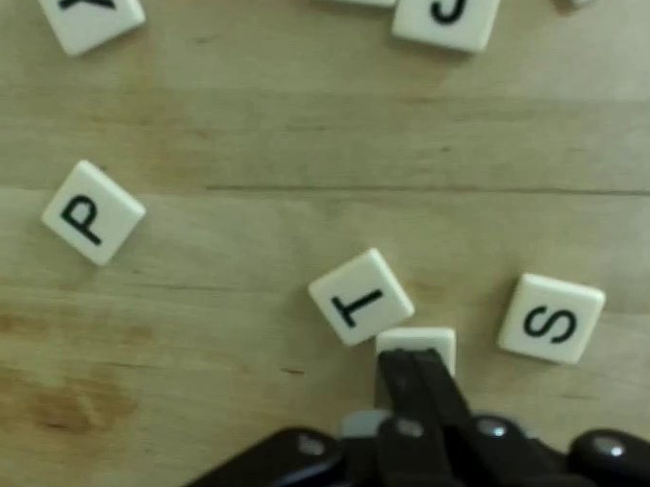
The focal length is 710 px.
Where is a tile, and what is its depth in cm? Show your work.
Location: (557, 306)
Edge pixels: (509, 310), (593, 329)
Apparent size = sqrt((593 - 509)^2 + (329 - 310)^2) = 86 px
Actual size ≈ 1.9 cm
Depth = focal length * actual size / apparent size = 710 * 1.9 / 86 = 15.7 cm
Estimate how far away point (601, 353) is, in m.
0.167
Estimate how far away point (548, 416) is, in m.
0.177
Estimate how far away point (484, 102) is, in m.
0.146
